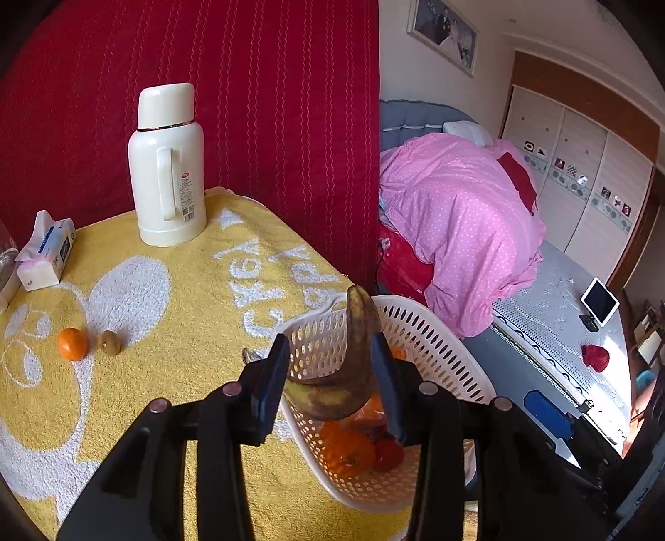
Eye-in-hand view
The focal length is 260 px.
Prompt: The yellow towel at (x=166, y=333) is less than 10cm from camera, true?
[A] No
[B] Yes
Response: A

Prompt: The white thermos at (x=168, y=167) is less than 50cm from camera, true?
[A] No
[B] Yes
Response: B

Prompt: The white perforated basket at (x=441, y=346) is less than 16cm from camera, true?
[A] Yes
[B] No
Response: B

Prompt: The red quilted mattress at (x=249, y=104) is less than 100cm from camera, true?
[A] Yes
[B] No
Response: A

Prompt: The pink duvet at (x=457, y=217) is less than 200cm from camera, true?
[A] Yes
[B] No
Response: A

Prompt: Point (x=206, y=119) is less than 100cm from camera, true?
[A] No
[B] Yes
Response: B

